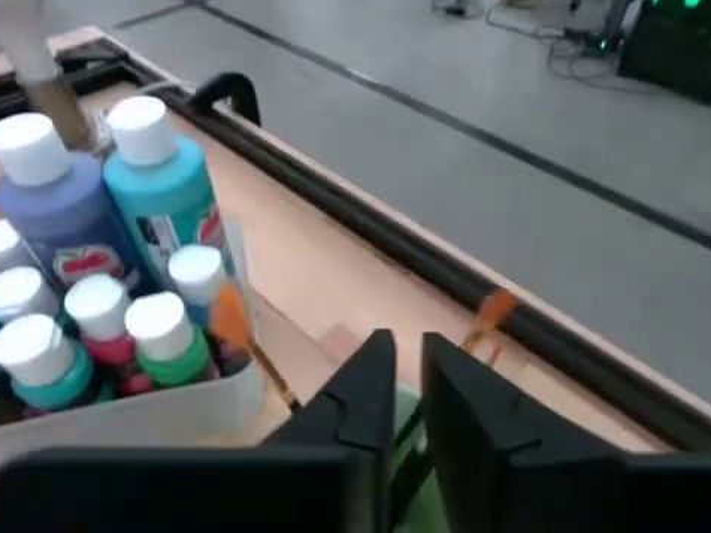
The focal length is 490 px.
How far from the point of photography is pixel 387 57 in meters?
2.486

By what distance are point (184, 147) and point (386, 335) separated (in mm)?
188

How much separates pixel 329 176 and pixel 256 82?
6.810 feet

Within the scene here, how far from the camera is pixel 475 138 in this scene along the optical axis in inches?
79.21

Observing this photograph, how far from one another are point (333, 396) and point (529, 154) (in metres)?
2.047

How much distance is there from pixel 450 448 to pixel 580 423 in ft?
0.857

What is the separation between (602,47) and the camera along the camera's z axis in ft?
8.250

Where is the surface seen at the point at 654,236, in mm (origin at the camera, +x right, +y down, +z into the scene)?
(1022, -102, 1639)

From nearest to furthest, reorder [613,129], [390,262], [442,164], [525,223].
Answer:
[390,262]
[525,223]
[442,164]
[613,129]

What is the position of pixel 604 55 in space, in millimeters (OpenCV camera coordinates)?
(1290, -1091, 2495)

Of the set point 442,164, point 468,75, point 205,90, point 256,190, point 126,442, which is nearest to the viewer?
point 126,442

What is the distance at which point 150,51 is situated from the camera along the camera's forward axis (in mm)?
2515

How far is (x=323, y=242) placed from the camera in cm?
40.0

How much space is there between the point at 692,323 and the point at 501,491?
65.42 inches

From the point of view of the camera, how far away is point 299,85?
7.535ft

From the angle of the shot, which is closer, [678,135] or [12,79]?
[12,79]

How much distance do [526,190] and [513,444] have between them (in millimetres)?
1864

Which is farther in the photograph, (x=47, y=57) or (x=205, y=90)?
(x=205, y=90)

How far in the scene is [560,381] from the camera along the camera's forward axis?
1.040ft

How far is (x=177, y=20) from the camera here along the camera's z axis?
2768mm

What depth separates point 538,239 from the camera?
1.628m

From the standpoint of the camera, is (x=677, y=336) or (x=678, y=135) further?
(x=678, y=135)

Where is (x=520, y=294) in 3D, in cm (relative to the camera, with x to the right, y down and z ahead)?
(11.6, 2.0, 34.1)
